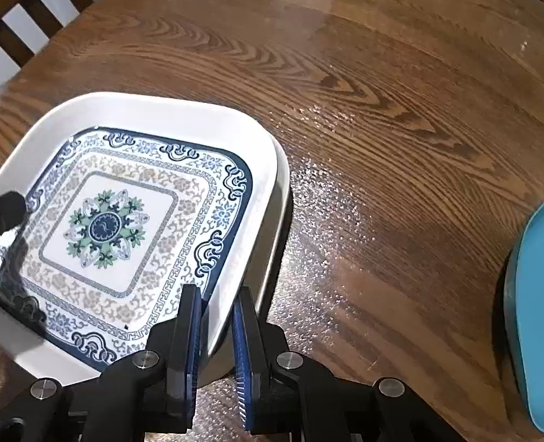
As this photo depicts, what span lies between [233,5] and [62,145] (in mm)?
199

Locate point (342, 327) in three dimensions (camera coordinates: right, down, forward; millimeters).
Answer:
(33, 47, 143)

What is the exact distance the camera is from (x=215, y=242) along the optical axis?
0.124 m

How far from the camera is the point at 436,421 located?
58 mm

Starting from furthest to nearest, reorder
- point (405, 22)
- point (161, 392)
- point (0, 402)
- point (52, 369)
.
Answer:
point (405, 22) > point (0, 402) > point (52, 369) > point (161, 392)

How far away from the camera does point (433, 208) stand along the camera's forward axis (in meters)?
0.165

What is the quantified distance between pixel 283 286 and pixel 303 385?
0.080 m

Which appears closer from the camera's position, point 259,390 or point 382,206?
point 259,390

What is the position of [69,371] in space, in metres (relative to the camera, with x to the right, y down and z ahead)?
(-0.073, 0.058, 0.099)

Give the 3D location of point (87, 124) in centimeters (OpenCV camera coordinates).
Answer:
(-8.8, -4.7, 13.8)

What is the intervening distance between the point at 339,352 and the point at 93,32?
0.323m

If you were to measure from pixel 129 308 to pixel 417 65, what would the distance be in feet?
0.779

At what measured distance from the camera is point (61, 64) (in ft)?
0.748

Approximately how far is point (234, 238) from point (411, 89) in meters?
0.163

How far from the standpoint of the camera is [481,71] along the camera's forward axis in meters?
0.209

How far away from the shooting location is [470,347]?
0.136m

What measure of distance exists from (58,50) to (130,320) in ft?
0.912

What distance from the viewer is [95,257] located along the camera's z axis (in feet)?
0.386

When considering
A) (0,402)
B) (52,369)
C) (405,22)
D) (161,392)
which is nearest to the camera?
(161,392)

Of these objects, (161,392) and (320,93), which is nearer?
(161,392)

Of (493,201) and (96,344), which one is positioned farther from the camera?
(493,201)

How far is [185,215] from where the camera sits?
12.7 centimetres

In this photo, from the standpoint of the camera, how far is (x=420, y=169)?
0.572 ft
